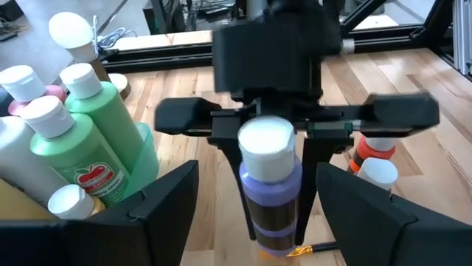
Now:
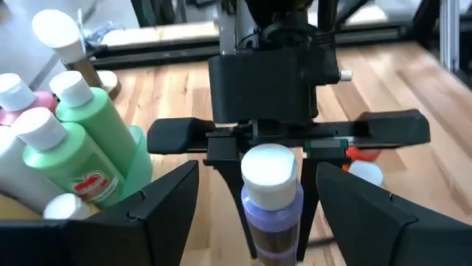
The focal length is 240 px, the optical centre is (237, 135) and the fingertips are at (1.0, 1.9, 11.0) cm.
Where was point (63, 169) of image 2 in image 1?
[69, 158]
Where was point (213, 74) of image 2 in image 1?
[215, 45]
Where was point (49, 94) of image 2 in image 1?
[60, 88]
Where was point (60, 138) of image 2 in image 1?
[68, 127]
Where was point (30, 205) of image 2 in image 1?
[35, 196]
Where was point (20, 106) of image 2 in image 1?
[30, 97]
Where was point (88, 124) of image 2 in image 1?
[96, 116]
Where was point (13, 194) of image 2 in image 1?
[18, 184]
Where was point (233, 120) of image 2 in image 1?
[236, 93]
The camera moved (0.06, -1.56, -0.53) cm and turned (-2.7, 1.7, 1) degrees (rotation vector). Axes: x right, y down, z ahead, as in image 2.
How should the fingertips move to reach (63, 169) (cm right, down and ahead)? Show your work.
In image 1: (69, 158)
Lens distortion: small
With the camera's turn undone = (69, 158) rotated by (2.7, -1.7, -1) degrees = (59, 150)
Parallax in y = 150 - 169 = -19 px
Pixels from centre = 150 - 135 = 15 px
Depth = (focal length * move down - pixels from centre * move ahead) / parallax = (240 * (-1.56) - 15 * (-0.53)) / (-19) = (-374.4 - (-7.95)) / (-19) = -366.45 / (-19) = 19.3 cm
Right of the camera ≈ -14.2 cm
Down from the camera ≈ 2.8 cm
From the fingertips = (right, down, depth) - fingertips = (-14.2, 2.8, 19.3) - (1.0, 1.9, 11.0) = (-15.2, 0.9, 8.3) cm
Between the fingers? no
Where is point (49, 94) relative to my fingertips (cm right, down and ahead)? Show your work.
In image 1: (60, 88)
Lens distortion: small
With the camera's turn undone = (60, 88) rotated by (2.7, -1.7, -1) degrees = (46, 78)
Parallax in y = 78 - 94 = -16 px
Pixels from centre = 78 - 135 = -57 px
Depth = (focal length * move down - pixels from centre * move ahead) / parallax = (240 * (-1.56) - (-57) * (-0.53)) / (-16) = (-374.4 - 30.21) / (-16) = -404.61 / (-16) = 25.3 cm
Right of the camera ≈ -20.1 cm
Down from the camera ≈ -4.3 cm
From the fingertips = (right, down, depth) - fingertips = (-20.1, -4.3, 25.3) - (1.0, 1.9, 11.0) = (-21.1, -6.2, 14.3) cm
Between the fingers? no
